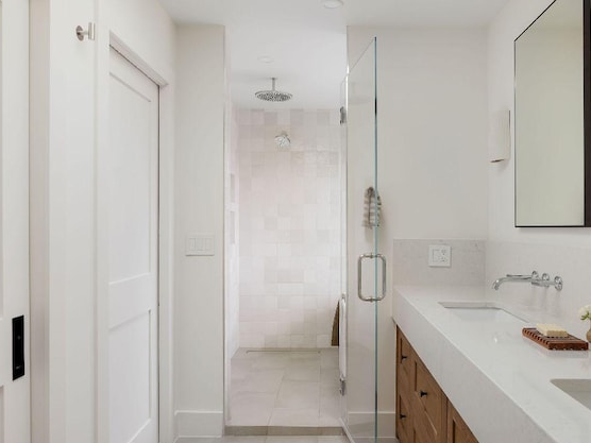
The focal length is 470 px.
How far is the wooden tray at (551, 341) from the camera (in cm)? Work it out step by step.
Opposite edges: (522, 334), (588, 346)
Real span ~ 19.1 cm
Apparent span = sqrt((588 - 522)**2 + (346 - 334)**2) = 67 px
Depth = focal length * real span / apparent span = 470 * 19.1 / 67 = 134.0 cm
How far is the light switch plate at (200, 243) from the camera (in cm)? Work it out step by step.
Opposite edges: (185, 244), (215, 244)
Real span ~ 17.3 cm
Apparent span = 215 - 185 = 30 px
Depth = focal length * real span / apparent span = 470 * 17.3 / 30 = 271.0 cm
